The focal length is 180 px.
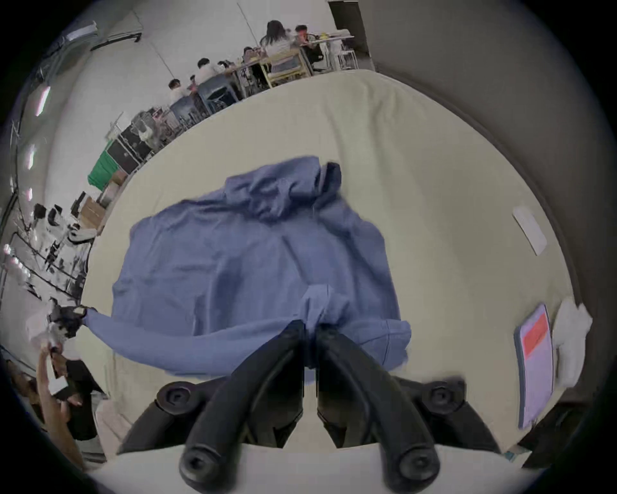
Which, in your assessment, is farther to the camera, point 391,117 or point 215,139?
point 215,139

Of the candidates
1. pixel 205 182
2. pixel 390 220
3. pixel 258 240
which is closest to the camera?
pixel 390 220

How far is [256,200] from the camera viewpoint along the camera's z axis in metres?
0.281

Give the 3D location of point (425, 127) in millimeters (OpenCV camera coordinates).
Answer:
(266, -272, 302)

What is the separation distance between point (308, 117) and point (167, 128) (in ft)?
13.476

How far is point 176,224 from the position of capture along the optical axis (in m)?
0.301

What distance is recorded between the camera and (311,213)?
261 millimetres

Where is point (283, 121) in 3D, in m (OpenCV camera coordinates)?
(-0.074, -0.372, 0.458)

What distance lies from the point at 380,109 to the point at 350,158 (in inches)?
9.91

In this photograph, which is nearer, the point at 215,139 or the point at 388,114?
the point at 388,114

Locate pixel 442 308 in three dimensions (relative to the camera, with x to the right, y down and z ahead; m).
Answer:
(0.154, 0.070, 0.165)

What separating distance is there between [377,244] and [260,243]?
0.160 meters

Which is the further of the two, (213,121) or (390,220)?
(213,121)

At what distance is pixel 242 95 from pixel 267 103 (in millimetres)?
2750

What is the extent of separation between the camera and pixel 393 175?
0.854ft

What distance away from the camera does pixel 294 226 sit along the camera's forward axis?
0.258 m

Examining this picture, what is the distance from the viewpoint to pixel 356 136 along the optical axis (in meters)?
0.329

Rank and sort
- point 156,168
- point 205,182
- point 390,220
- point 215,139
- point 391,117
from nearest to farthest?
point 390,220, point 391,117, point 205,182, point 215,139, point 156,168

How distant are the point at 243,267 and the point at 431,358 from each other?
0.267 meters

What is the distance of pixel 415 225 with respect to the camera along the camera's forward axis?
0.215 metres

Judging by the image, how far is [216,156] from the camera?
468 mm

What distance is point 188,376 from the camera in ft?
0.524

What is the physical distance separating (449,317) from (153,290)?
18.30 inches
